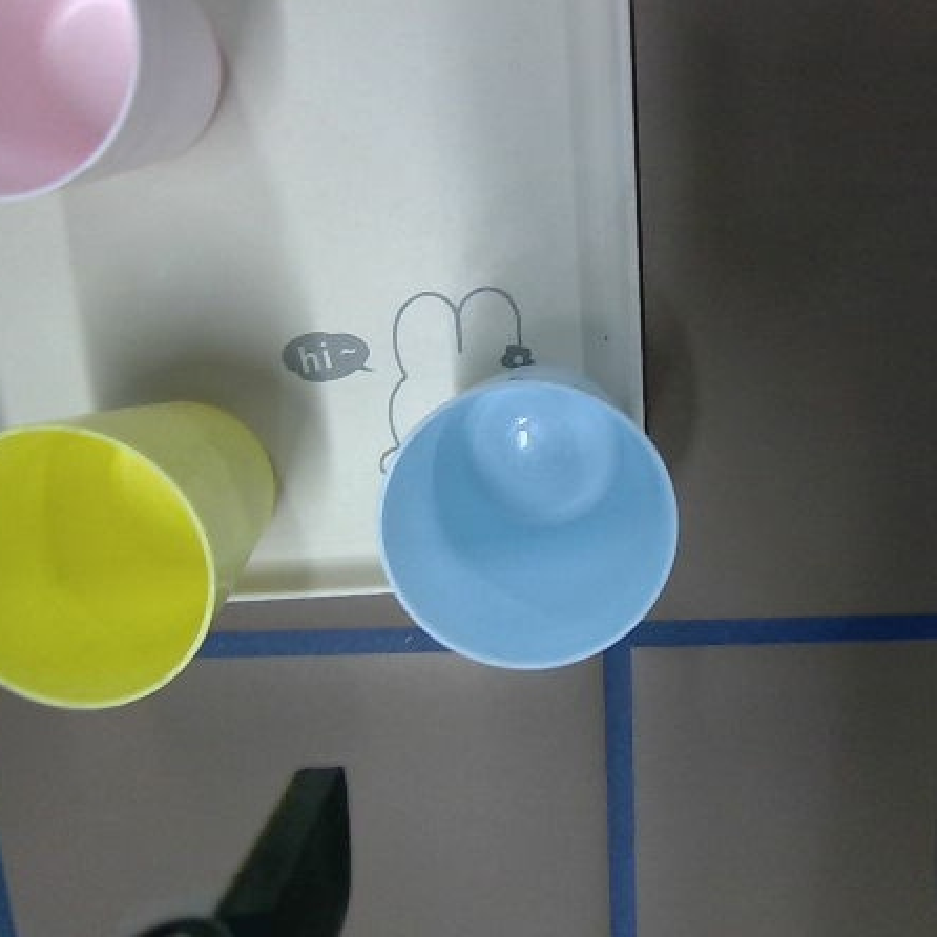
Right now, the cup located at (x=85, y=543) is 216 mm from the gripper tips.
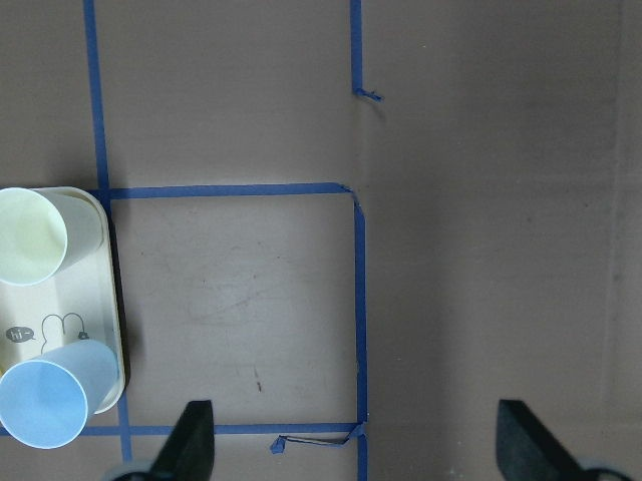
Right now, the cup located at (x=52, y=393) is 388 mm from the gripper tips.
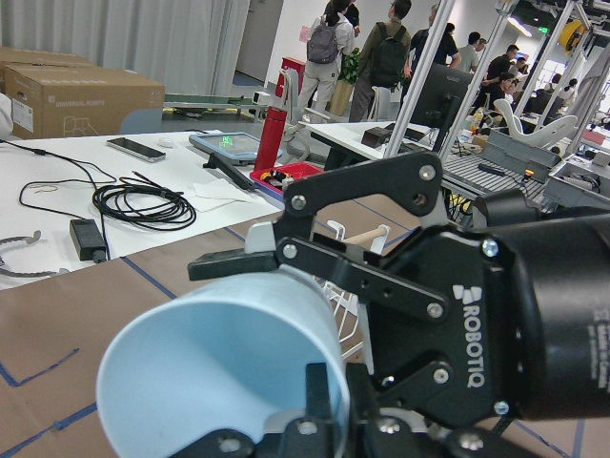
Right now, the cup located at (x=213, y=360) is 61 mm from the gripper tips.
